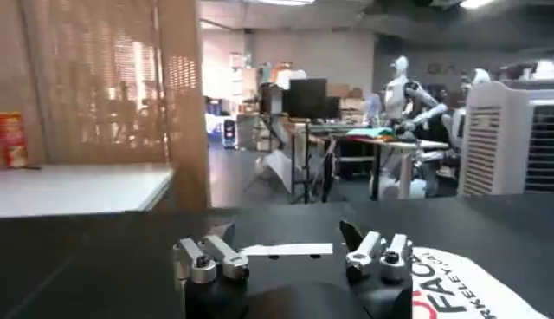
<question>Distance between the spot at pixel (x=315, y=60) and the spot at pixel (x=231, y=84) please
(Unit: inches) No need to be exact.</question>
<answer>83 inches.</answer>
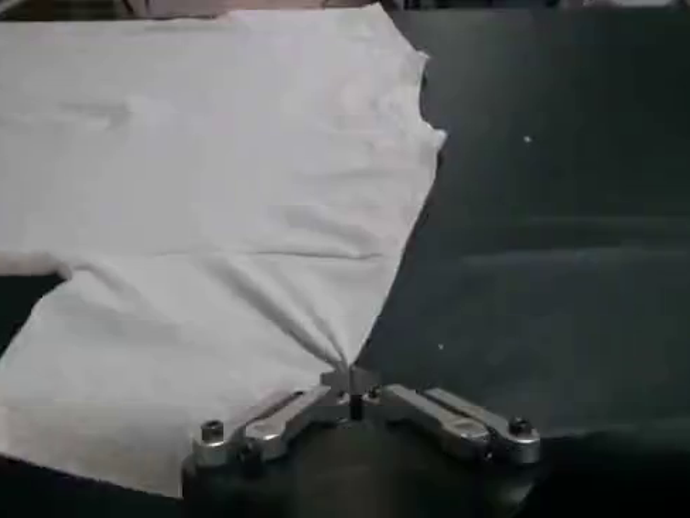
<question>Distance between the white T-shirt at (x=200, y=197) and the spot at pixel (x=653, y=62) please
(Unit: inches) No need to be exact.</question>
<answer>19 inches.</answer>
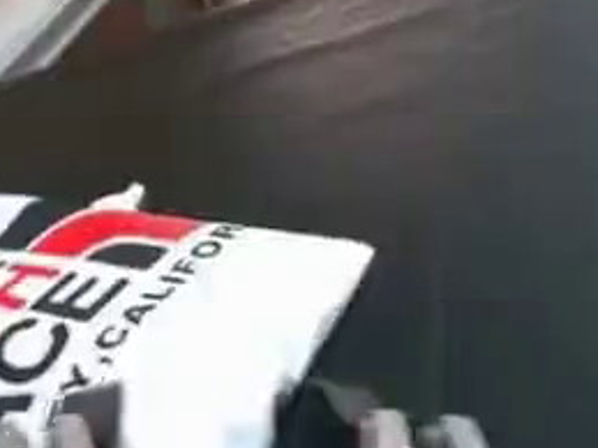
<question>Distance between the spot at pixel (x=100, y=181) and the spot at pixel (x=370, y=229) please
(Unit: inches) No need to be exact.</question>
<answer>8 inches.</answer>
